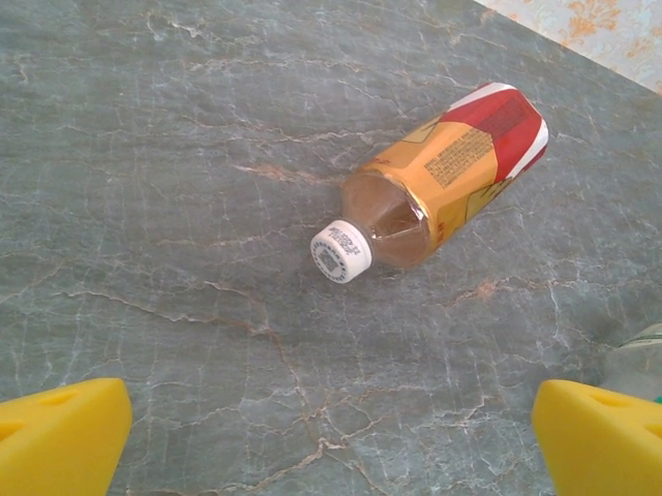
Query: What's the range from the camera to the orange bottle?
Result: 8.4 inches
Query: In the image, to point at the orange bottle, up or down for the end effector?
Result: up
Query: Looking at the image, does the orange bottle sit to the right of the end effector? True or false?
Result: true
